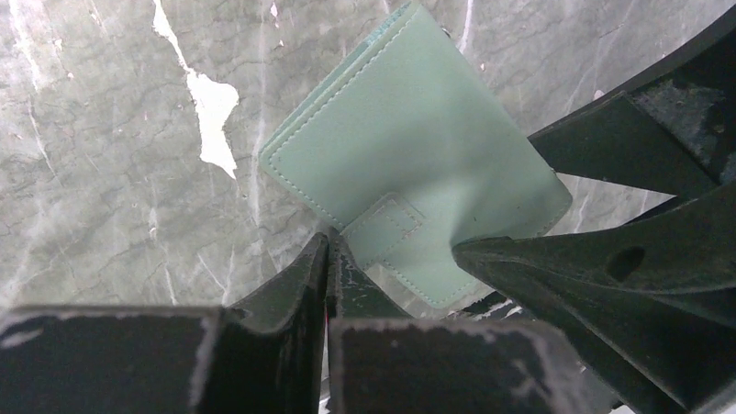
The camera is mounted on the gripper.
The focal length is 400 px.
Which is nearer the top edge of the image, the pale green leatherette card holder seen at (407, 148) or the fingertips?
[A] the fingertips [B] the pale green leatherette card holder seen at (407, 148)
[B]

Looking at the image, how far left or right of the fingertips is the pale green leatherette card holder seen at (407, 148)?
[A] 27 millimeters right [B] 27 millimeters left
[A]

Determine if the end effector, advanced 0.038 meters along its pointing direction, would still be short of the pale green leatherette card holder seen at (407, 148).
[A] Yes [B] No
[B]

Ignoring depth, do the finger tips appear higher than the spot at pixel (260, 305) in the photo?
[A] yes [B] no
[A]

